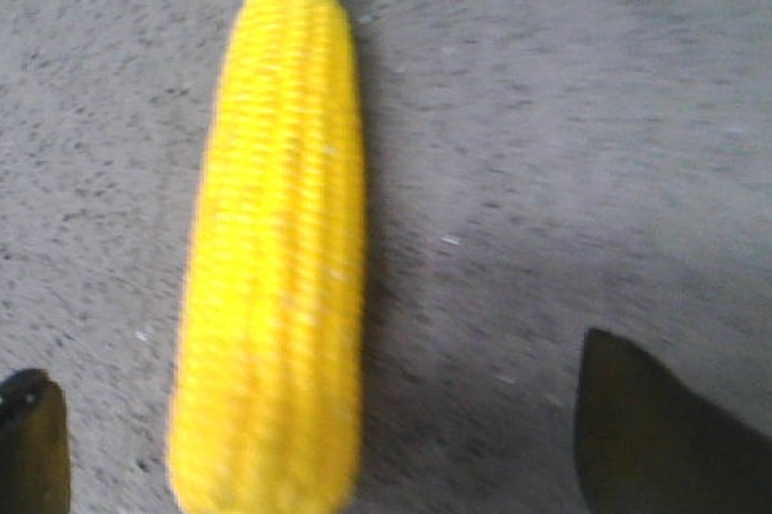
Would a move to the left bring the gripper in line with the corn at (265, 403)? True or false? -> True
What distance along the pointing axis separates the jaws from the corn? A rough figure will do. Reply in plain English. -> Close to 6 centimeters.
